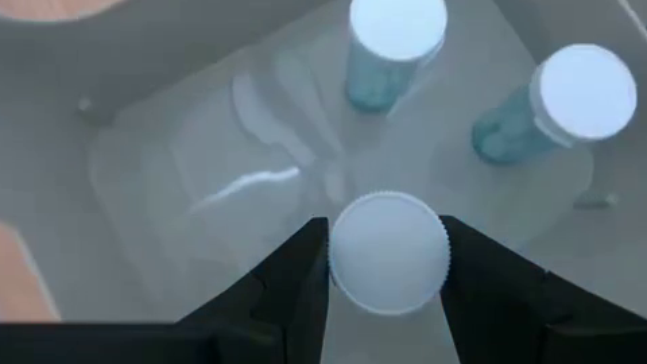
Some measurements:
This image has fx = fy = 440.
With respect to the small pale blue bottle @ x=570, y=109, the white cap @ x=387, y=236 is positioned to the left in the frame.
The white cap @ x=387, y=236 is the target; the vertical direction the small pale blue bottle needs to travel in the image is down.
